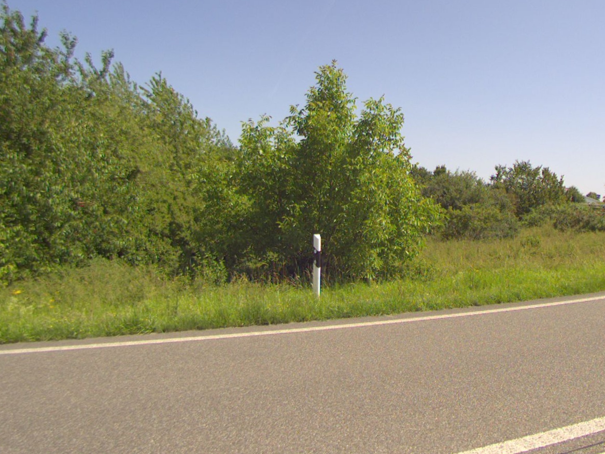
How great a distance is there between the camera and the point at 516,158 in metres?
53.4

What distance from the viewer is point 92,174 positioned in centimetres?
1297

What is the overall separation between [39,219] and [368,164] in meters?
7.66

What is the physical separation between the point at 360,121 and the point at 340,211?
1881 millimetres

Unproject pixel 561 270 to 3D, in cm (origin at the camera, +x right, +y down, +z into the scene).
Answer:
(624, 102, 1184)

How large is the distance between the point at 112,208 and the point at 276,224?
4434mm

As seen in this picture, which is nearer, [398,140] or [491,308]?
[491,308]

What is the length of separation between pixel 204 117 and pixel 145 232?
525 inches

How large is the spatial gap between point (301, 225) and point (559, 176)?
162ft

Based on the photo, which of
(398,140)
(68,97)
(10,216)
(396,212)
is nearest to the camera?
(398,140)

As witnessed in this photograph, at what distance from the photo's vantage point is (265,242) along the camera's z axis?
12.4 metres

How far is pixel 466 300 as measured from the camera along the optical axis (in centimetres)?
838

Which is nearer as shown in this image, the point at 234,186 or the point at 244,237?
the point at 244,237

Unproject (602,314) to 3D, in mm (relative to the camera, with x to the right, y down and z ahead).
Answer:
(4364, 1220, 7116)

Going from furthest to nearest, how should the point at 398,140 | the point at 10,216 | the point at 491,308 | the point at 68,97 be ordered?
the point at 68,97 → the point at 10,216 → the point at 398,140 → the point at 491,308

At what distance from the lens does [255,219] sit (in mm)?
11817

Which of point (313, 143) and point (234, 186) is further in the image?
point (234, 186)

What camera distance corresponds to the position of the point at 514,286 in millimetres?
9042

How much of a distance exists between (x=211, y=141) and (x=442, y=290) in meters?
23.4

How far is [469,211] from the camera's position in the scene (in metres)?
26.5

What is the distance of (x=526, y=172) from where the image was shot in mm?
52804

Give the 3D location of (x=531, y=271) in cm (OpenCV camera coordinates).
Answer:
(523, 98, 1128)

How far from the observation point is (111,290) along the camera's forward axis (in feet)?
31.2
